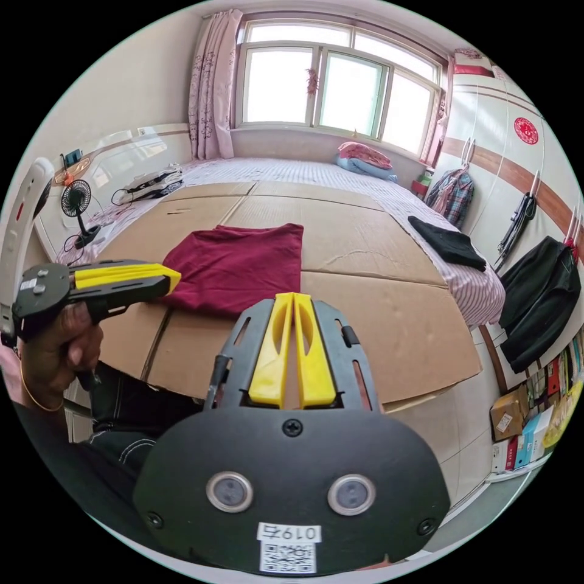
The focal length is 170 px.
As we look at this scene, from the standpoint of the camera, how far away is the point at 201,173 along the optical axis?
1.010 meters

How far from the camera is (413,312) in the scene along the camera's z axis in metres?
0.283

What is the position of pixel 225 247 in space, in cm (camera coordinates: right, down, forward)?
(-13.2, -9.6, 31.5)

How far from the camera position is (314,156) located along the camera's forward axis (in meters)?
1.557

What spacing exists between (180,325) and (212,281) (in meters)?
0.087

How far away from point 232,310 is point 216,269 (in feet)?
0.296

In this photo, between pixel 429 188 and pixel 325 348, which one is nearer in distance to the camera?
pixel 325 348

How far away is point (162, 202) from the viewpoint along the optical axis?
1.951 feet

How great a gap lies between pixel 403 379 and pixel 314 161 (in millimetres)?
2092

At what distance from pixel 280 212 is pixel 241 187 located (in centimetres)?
36.5

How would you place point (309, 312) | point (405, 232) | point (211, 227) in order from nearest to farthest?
point (309, 312)
point (211, 227)
point (405, 232)

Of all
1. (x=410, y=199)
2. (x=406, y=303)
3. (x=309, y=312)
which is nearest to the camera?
(x=309, y=312)

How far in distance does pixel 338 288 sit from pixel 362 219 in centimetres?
38.2

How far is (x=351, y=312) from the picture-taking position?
27.5cm

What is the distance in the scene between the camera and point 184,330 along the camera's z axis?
9.00 inches

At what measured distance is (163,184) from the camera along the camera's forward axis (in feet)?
2.211

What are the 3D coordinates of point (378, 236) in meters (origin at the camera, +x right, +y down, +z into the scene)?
(0.262, -0.184, 0.466)

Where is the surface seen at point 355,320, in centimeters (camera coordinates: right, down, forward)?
(10.3, 3.8, 26.6)

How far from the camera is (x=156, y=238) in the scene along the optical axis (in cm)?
38.6

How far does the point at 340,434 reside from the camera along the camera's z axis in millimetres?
41

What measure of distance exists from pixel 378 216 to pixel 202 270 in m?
0.644

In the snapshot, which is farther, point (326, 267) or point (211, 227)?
point (211, 227)

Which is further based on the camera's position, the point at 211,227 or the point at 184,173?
the point at 184,173
